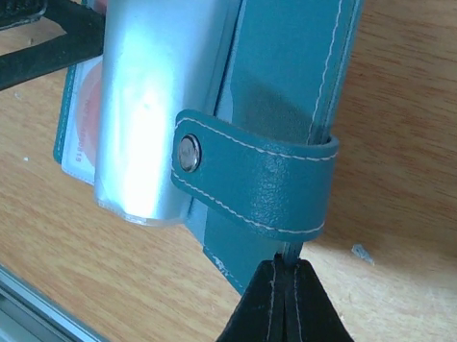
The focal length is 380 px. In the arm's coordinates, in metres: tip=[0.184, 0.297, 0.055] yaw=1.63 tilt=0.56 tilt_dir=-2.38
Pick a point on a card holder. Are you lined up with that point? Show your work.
Card holder: pixel (258, 179)
Going straight down, the gripper lands at: (333, 235)
Error right in the picture ≈ 0.001 m
Error up in the picture ≈ 0.027 m
Picture right, in the arm's axes = (cos(yaw), sin(yaw)) = (cos(1.63), sin(1.63)) = (-0.059, 0.998)
Picture up, in the arm's axes = (-sin(yaw), cos(yaw)) = (-0.998, -0.059)
Move = error right · picture right + error up · picture up = 0.001 · (-0.059, 0.998) + 0.027 · (-0.998, -0.059) = (-0.027, -0.001) m
New position = tip + move = (0.184, 0.297) + (-0.027, -0.001) = (0.157, 0.296) m
Distance to move = √((-0.027)² + (-0.001)²) = 0.027 m
Lined up (within 0.02 m)? 0.027 ≥ 0.02, so no
